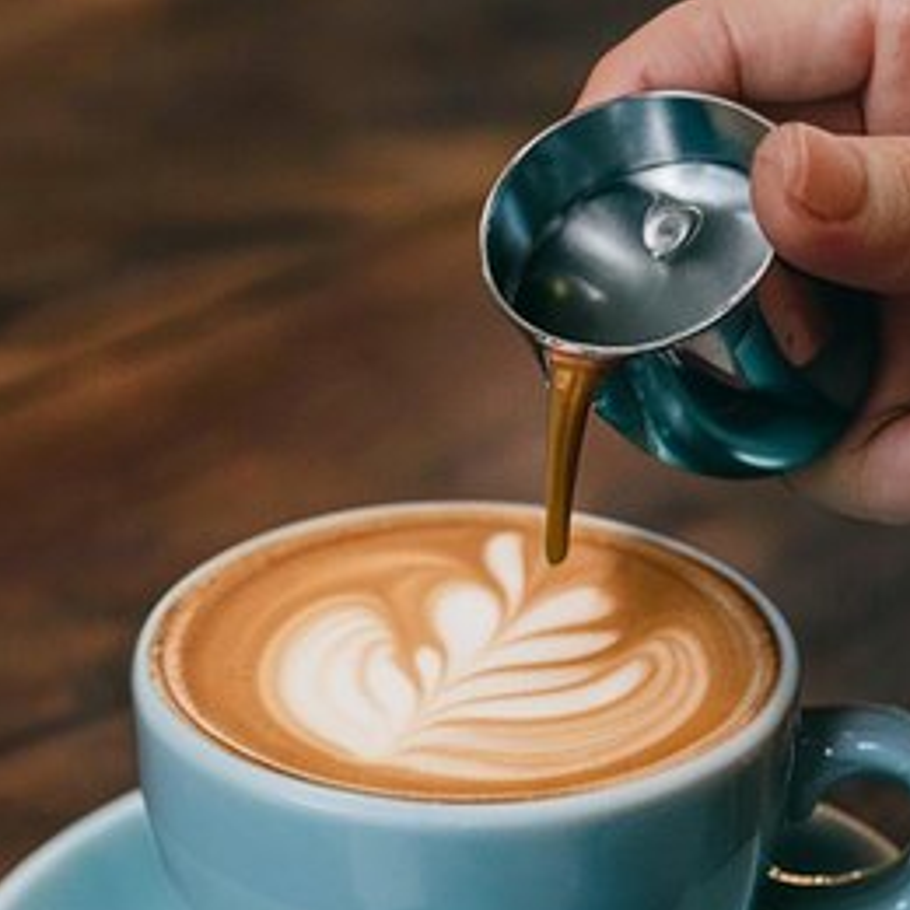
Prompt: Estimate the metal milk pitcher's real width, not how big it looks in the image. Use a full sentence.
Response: To grasp the metal milk pitcher, the gripper must open about 5 cm.

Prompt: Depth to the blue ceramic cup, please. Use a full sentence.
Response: Seen from the camera, the blue ceramic cup lies at a depth of 63 cm.

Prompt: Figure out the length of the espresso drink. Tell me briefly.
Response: Along its longest axis, the espresso drink measures 9 cm.

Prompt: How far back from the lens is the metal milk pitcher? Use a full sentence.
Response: From where the picture was taken, the metal milk pitcher is about 69 cm away.

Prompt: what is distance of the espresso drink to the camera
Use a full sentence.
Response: The photo places the espresso drink at a depth of 67 cm.

